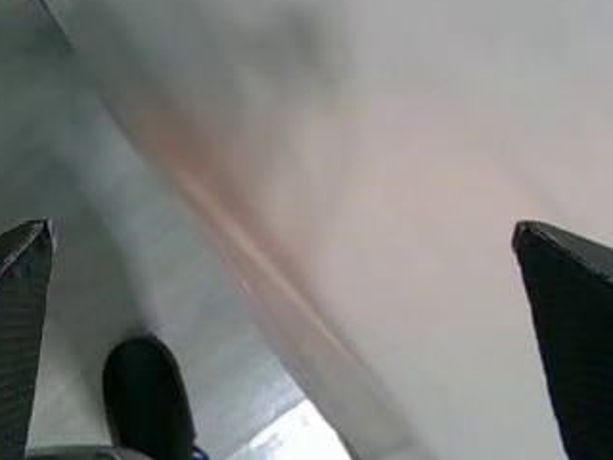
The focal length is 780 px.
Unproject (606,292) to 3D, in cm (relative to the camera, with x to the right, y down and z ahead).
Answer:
(3.3, 0.6, 9.1)

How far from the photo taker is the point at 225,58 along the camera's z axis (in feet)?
0.883

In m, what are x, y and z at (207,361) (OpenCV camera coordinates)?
(-0.087, 0.112, 0.681)

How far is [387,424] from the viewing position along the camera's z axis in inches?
10.53

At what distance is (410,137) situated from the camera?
262mm

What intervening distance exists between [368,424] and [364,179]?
84mm

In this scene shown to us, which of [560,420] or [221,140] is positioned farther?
[221,140]

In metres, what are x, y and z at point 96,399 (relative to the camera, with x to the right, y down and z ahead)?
(-0.186, 0.149, 0.687)

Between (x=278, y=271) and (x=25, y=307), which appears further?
(x=278, y=271)

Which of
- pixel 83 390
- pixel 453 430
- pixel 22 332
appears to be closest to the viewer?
pixel 22 332

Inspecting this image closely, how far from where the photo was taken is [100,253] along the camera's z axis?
674 mm

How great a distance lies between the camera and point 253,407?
0.683 metres

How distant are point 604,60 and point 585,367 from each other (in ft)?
0.634

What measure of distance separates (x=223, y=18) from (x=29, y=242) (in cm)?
18.9

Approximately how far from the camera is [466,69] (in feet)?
0.865

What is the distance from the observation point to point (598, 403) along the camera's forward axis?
0.093 m

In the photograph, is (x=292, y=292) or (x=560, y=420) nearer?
(x=560, y=420)

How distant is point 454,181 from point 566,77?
5.1 cm

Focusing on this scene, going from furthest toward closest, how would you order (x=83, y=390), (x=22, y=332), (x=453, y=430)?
(x=83, y=390) > (x=453, y=430) > (x=22, y=332)

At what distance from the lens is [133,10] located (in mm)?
276

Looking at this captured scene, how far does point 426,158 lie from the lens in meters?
0.261

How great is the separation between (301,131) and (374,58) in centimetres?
3.5

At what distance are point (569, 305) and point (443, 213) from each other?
0.527ft
